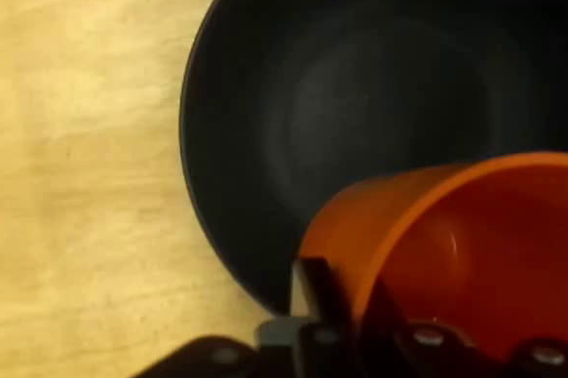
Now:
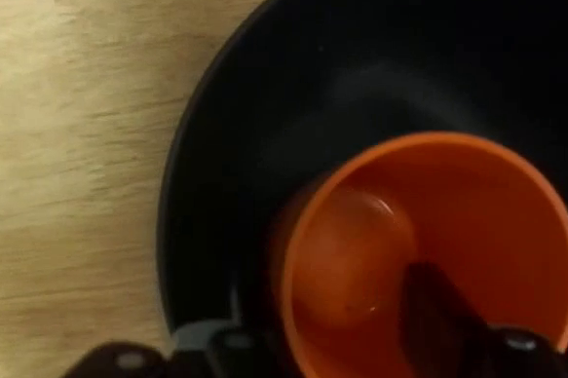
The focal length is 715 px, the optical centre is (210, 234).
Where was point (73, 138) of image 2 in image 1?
[150, 59]
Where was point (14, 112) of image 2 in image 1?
[107, 40]
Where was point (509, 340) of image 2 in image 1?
on the gripper
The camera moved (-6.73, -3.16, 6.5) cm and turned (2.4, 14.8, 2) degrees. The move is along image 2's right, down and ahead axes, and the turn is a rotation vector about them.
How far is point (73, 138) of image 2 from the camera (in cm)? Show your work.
Same point in image 1: (150, 59)
Lens distortion: small
Corrected for the turn = (150, 59) rotated by (-2.4, -14.8, -2) degrees = (-49, 87)
Parallax in x = -49 - 73 = -122 px
Pixels from centre = -49 - 210 = -259 px
Depth = (focal length * move right - pixels from centre * move ahead) / parallax = (715 * (-6.73) - (-259) * 6.5) / (-122) = (-4811.95 - (-1683.5)) / (-122) = -3128.45 / (-122) = 25.6 cm
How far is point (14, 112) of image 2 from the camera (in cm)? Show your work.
Same point in image 1: (107, 40)
Lens distortion: small
Corrected for the turn = (107, 40) rotated by (-2.4, -14.8, -2) degrees = (-98, 66)
Parallax in x = -98 - 14 = -112 px
Pixels from centre = -98 - 210 = -308 px
Depth = (focal length * move right - pixels from centre * move ahead) / parallax = (715 * (-6.73) - (-308) * 6.5) / (-112) = (-4811.95 - (-2002)) / (-112) = -2809.95 / (-112) = 25.1 cm
